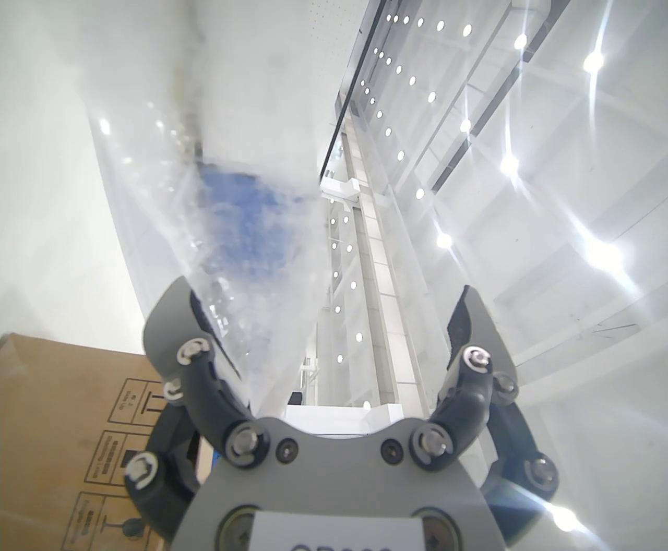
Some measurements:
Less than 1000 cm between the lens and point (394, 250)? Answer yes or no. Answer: yes
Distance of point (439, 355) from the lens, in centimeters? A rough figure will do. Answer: 511 cm
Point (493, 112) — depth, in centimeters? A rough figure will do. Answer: 504 cm
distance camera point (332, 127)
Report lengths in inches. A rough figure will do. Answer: 78 in
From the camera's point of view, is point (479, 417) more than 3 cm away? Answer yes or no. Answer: yes
